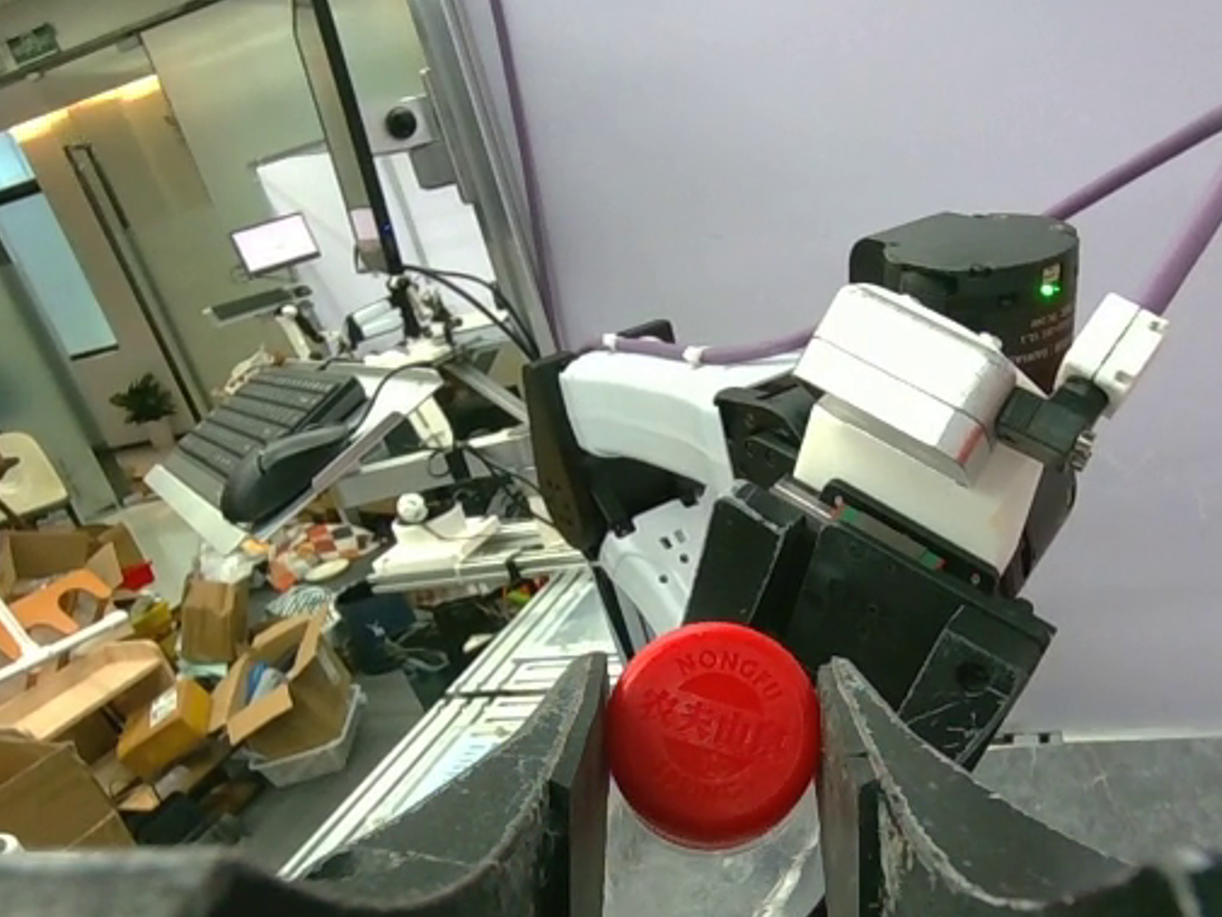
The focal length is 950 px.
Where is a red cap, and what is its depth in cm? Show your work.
Pixel: (715, 707)
Edge pixels: (713, 623), (713, 845)
Span in pixels = 845 - 623 = 222 px
Physical span ≈ 3.1 cm
Depth = focal length × physical span / span in pixels = 950 × 3.1 / 222 = 13.3 cm
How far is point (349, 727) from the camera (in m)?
2.634
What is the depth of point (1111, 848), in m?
0.654
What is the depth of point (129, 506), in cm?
532.3
